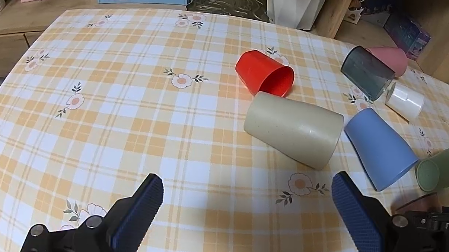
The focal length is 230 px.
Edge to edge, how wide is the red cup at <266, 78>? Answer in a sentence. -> It's about 0.057 meters across.
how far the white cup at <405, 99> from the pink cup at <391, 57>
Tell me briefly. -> Close to 0.116 meters.
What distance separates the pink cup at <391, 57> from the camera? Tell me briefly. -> 0.415 meters from the camera.
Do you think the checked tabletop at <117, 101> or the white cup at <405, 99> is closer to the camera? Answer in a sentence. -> Pretty sure it's the checked tabletop.
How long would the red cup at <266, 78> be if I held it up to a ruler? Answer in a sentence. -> It's about 0.088 meters long.
